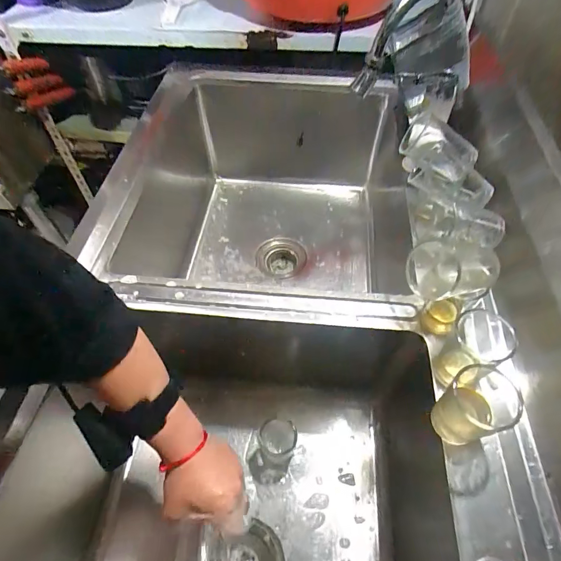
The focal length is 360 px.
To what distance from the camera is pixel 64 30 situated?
0.764m

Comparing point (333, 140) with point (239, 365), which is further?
point (333, 140)

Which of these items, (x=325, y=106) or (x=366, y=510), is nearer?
(x=366, y=510)

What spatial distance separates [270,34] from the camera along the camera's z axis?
79.9cm

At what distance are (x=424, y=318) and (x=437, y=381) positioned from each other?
7.5 cm

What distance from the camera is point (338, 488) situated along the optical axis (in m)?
0.540

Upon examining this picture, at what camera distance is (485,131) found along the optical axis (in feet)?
1.853

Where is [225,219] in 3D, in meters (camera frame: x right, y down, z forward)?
(-0.131, -0.147, 0.877)

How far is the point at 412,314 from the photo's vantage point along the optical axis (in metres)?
0.439

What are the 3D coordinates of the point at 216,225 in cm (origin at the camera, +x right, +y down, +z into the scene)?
(-15.2, -13.1, 87.0)

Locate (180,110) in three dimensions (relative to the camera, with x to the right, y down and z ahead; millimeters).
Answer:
(-238, -407, 881)

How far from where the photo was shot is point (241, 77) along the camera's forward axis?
2.668ft

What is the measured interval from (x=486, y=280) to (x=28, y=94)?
3.422 feet

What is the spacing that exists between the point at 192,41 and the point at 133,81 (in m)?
0.182

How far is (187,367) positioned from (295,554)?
0.306 meters

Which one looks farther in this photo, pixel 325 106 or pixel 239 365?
pixel 325 106

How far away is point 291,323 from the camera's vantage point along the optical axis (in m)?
0.446

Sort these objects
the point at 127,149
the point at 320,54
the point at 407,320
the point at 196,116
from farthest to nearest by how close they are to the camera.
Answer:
the point at 127,149 → the point at 196,116 → the point at 320,54 → the point at 407,320

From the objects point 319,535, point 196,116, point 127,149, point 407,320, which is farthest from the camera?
point 127,149

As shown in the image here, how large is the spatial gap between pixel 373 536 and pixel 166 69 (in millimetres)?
955

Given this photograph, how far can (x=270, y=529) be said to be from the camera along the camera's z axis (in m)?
0.514

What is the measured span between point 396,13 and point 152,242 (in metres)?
1.028

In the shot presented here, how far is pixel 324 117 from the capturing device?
85.5cm
